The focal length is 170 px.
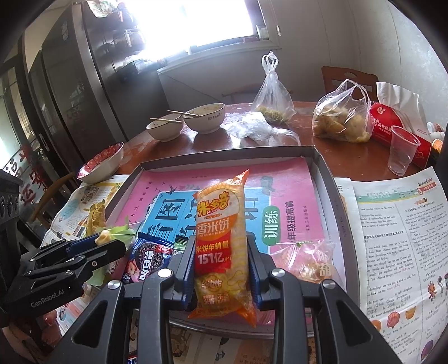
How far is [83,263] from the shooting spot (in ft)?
0.33

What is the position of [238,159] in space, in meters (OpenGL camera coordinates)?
(0.025, 0.054, -0.258)

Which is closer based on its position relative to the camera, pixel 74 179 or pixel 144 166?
pixel 144 166

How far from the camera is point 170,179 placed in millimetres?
281

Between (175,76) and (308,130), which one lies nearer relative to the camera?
(308,130)

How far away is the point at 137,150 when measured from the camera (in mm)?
477

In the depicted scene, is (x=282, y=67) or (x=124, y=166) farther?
(x=282, y=67)

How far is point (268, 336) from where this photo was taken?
0.08 metres

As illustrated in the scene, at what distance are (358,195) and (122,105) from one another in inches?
42.63

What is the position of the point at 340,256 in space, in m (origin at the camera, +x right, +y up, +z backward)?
(0.107, -0.054, -0.121)

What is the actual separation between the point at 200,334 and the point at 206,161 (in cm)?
23.8

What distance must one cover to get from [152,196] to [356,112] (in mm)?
421

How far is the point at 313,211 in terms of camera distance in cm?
17.2

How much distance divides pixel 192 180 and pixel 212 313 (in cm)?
20.9

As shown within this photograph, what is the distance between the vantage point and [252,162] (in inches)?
10.02

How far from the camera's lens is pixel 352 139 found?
0.26 metres

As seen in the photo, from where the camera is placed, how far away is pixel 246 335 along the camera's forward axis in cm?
8.9
